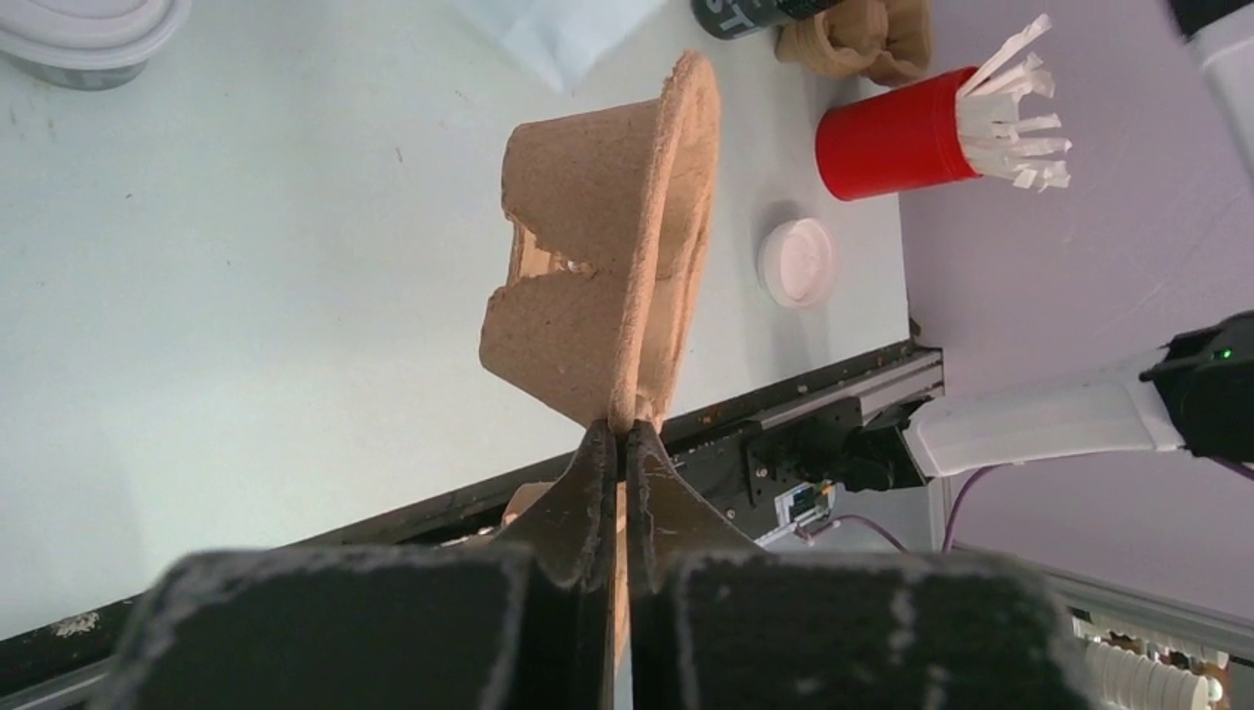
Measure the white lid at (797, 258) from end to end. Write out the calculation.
True span ~ 8.7 cm
Edges: (797, 221), (797, 306)
Span in pixels = 306 - 221 = 85 px
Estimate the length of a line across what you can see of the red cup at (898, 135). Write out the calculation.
True span ~ 14.5 cm
Edges: (816, 151), (956, 125)
Span in pixels = sqrt((956 - 816)**2 + (151 - 125)**2) = 142 px
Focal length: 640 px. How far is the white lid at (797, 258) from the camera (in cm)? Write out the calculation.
Depth = focal length * true span / span in pixels = 640 * 8.7 / 85 = 65.5 cm
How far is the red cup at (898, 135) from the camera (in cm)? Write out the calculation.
Depth = focal length * true span / span in pixels = 640 * 14.5 / 142 = 65.4 cm
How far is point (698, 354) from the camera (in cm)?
60.4
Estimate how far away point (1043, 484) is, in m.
0.812
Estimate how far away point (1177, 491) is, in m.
0.702
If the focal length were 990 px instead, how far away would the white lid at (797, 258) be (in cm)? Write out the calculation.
Depth = focal length * true span / span in pixels = 990 * 8.7 / 85 = 101.3 cm
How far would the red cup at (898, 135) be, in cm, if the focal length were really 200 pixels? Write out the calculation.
Depth = focal length * true span / span in pixels = 200 * 14.5 / 142 = 20.4 cm
